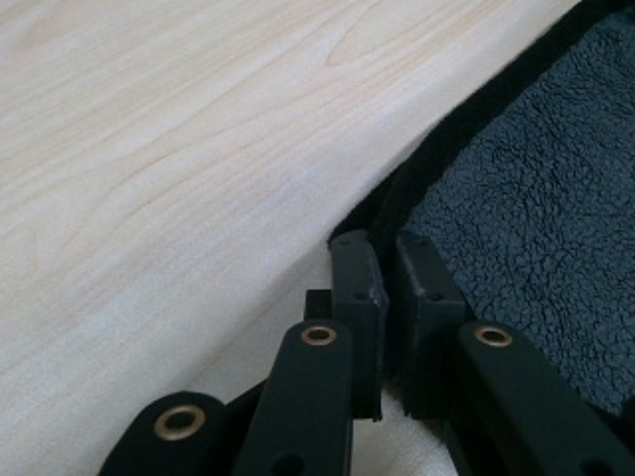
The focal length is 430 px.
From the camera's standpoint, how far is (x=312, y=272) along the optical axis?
0.388ft

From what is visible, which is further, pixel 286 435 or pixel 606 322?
pixel 606 322

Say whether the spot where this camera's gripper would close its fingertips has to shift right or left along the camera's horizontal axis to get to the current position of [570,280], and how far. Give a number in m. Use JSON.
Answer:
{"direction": "right", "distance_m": 0.042}

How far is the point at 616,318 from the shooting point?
0.299ft

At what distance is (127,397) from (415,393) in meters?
0.07

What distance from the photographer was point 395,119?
0.457 feet

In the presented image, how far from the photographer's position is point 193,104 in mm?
139

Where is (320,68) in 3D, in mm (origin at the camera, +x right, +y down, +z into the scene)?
(1, -58, 147)

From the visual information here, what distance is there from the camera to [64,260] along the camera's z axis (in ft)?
0.39

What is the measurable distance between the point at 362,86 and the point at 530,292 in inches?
3.44

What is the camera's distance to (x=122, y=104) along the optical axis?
13.8 centimetres

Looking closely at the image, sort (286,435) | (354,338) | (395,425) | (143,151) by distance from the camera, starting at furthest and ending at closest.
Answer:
1. (143,151)
2. (395,425)
3. (354,338)
4. (286,435)

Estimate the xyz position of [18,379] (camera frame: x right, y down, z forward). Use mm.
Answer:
(-71, 34, 106)

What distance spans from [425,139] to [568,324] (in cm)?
6.7

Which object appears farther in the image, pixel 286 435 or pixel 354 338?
pixel 354 338

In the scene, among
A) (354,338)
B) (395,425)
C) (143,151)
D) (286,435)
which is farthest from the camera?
(143,151)

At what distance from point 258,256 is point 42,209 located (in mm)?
62

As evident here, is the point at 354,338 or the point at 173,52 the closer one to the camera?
the point at 354,338

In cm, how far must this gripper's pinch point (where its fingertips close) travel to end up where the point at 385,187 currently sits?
2.2

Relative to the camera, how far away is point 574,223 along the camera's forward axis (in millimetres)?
104

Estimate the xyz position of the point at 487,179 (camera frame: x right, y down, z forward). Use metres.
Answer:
(0.045, -0.016, 0.112)

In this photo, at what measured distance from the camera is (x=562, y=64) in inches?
5.64

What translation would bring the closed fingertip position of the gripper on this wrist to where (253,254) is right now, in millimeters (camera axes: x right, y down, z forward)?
(-34, -3, 7)

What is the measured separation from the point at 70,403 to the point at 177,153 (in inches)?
2.83

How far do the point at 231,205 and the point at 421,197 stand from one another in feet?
0.18

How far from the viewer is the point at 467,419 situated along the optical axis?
0.230 ft

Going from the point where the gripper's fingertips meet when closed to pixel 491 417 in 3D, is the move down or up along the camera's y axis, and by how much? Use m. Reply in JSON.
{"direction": "down", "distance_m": 0.017}
